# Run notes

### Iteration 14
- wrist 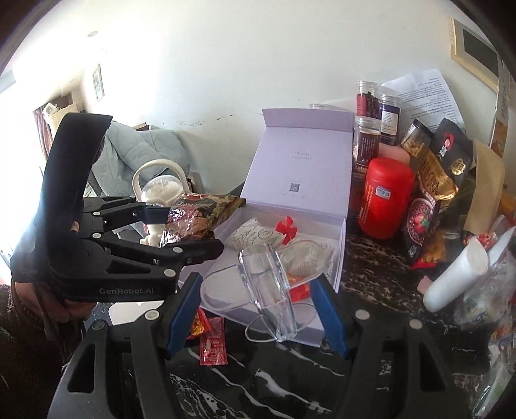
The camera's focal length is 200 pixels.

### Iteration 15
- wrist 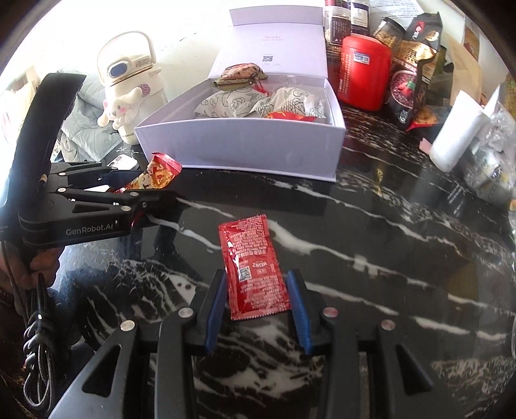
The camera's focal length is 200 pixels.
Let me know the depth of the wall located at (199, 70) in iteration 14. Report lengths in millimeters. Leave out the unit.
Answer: 610
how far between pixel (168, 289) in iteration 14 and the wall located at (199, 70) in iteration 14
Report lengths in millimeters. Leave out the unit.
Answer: 850

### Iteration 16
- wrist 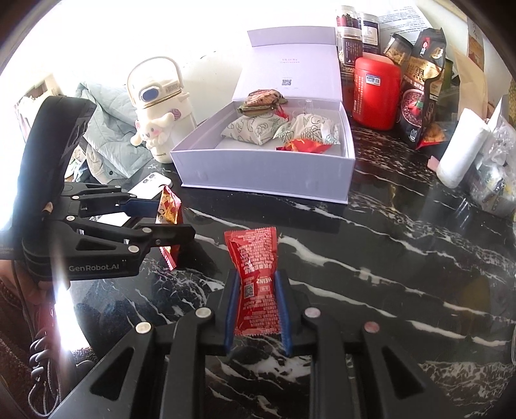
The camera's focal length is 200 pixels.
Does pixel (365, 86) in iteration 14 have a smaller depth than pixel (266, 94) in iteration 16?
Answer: no
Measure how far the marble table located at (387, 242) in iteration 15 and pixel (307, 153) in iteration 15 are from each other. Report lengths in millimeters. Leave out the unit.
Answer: 106

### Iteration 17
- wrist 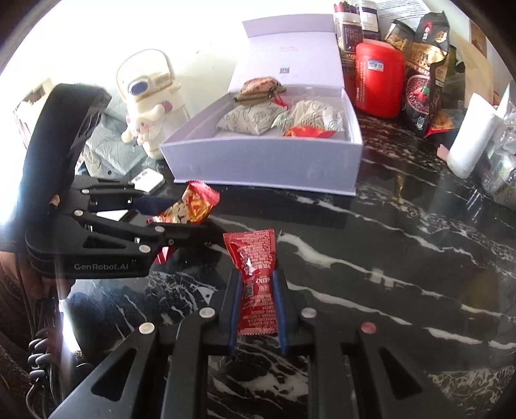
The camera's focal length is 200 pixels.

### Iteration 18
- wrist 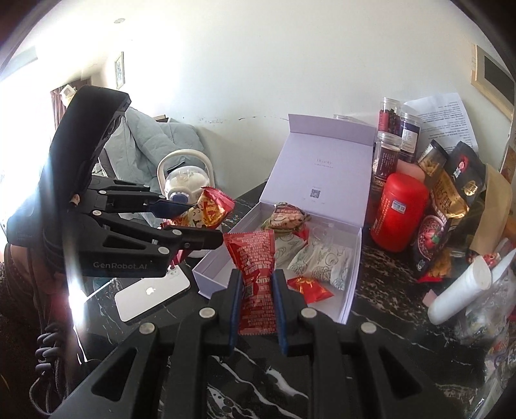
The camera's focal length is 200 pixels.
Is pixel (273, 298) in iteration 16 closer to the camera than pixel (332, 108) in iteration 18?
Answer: yes

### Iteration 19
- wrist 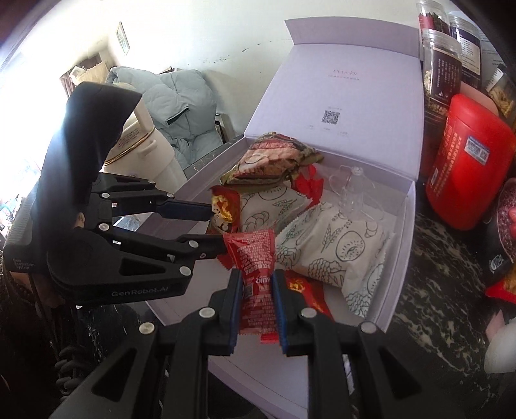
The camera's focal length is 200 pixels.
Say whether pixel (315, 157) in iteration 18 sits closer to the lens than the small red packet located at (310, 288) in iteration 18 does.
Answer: no
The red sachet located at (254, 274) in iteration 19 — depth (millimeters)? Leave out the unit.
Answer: 122
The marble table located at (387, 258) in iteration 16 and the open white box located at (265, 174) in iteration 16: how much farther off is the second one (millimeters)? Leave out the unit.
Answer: 58
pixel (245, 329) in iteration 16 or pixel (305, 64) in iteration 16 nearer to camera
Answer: pixel (245, 329) in iteration 16
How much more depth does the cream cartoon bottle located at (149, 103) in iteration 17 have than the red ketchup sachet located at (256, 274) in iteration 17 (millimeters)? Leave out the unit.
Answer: 99
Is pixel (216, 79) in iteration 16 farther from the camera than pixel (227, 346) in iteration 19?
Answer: yes
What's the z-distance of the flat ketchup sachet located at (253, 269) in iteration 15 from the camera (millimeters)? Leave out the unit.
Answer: 128
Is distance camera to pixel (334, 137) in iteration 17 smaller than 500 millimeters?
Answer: yes
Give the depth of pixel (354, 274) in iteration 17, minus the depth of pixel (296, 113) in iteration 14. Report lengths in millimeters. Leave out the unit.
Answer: -286
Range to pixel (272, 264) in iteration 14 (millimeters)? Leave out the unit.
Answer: 112
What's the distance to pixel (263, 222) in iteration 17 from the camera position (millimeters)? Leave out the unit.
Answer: 185
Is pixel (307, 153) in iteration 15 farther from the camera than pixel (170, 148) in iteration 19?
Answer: no
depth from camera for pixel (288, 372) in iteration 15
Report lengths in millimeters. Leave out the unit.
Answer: 93
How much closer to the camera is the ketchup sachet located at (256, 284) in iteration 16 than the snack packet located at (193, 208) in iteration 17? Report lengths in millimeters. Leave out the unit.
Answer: 51
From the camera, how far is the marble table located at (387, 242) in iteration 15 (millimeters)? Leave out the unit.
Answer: 141
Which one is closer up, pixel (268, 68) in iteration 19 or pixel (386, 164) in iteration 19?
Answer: pixel (386, 164) in iteration 19
